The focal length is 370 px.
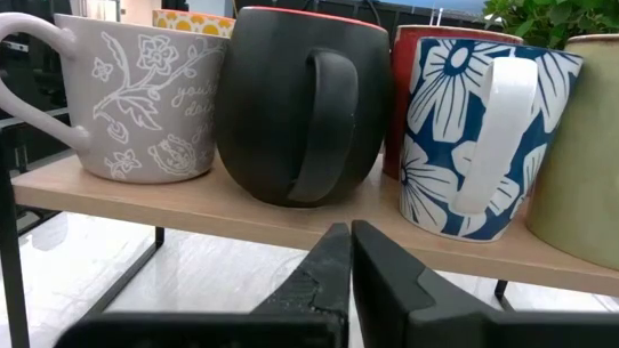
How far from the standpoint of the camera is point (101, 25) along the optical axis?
7.01 inches

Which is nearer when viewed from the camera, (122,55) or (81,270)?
(122,55)

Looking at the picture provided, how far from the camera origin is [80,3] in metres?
4.13

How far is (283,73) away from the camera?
0.17 m

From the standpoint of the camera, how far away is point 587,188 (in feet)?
0.63

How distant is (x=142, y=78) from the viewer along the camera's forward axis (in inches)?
7.43

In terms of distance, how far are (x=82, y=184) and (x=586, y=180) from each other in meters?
0.28

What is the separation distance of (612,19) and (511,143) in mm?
516

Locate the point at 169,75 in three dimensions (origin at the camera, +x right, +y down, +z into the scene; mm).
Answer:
(-74, -52, 194)

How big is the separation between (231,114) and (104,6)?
4921 mm

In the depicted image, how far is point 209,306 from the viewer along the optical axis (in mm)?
340

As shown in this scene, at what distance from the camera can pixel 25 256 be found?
0.37 metres

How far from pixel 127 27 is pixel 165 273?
10.62 inches

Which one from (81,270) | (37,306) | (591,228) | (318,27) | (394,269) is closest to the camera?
(394,269)

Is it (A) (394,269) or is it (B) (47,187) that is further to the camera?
(B) (47,187)

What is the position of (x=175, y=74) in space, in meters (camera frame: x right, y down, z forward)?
(-0.072, -0.053, 0.195)

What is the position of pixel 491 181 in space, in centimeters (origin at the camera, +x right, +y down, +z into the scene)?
(8.6, 0.4, 17.4)

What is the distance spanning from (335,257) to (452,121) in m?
0.13

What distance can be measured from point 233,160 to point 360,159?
0.07m

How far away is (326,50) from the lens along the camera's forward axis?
0.550 feet

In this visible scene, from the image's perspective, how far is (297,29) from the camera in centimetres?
17.1

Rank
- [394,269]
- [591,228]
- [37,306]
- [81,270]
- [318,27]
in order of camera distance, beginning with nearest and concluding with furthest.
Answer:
[394,269] < [318,27] < [591,228] < [37,306] < [81,270]

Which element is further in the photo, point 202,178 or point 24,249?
point 24,249
